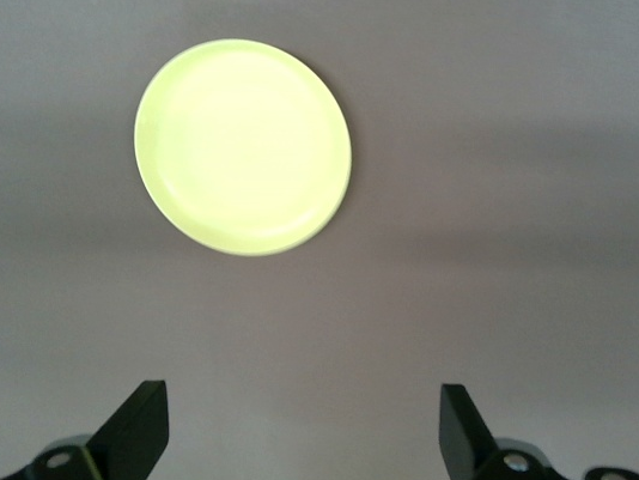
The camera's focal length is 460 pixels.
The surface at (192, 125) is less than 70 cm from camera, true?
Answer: Yes.
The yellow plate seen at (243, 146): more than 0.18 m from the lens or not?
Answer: Yes.
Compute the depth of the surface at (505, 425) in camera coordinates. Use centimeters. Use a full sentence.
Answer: The surface at (505, 425) is at a depth of 50.3 cm.
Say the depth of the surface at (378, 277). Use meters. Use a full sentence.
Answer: The estimated depth of the surface at (378, 277) from the camera is 0.447 m.
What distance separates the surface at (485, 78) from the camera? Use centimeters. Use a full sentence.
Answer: The depth of the surface at (485, 78) is 36.9 cm.
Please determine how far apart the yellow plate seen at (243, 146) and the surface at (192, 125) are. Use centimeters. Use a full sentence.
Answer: The estimated distance from the surface at (192, 125) to the yellow plate seen at (243, 146) is 4.7 cm.
